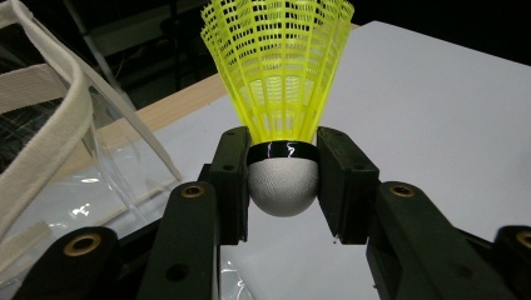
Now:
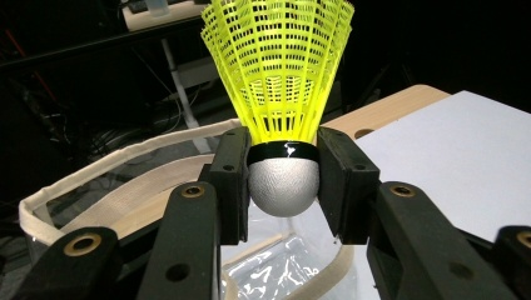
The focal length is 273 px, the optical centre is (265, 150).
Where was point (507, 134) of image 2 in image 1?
[412, 57]
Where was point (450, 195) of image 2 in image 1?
[352, 120]
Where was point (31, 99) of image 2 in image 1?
out of view
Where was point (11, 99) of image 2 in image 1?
out of view
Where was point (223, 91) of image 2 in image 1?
[155, 59]
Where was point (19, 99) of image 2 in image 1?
out of view
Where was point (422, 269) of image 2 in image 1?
on the gripper
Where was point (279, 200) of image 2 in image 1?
moved
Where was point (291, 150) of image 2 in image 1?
moved
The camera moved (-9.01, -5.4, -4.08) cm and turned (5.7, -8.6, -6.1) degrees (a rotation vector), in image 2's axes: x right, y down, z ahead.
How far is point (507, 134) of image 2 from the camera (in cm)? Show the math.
Match in image 1: (412, 57)
Lens distortion: small
Without the rotation = (412, 57) rotated by (-5.7, 8.6, 6.1) degrees = (474, 98)
Disparity in y = 98 - 134 = -36 px
Pixels from centre = 98 - 150 = -52 px
Depth = (focal length · move down - pixels from centre · move ahead) / disparity = (273 · (-5.4) - (-52) · (-4.08)) / (-36) = (-1474.2 - 212.16) / (-36) = -1686.36 / (-36) = 46.8 cm
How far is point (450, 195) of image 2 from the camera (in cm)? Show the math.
Match in image 1: (352, 120)
Lens distortion: small
Without the rotation = (352, 120) rotated by (-5.7, 8.6, 6.1) degrees = (401, 158)
Disparity in x = 401 - 450 = -49 px
Pixels from centre = 401 - 265 = 136 px
Depth = (focal length · move right - pixels from centre · move ahead) / disparity = (273 · (-9.01) - 136 · (-4.08)) / (-49) = (-2459.73 - (-554.88)) / (-49) = -1904.85 / (-49) = 38.9 cm
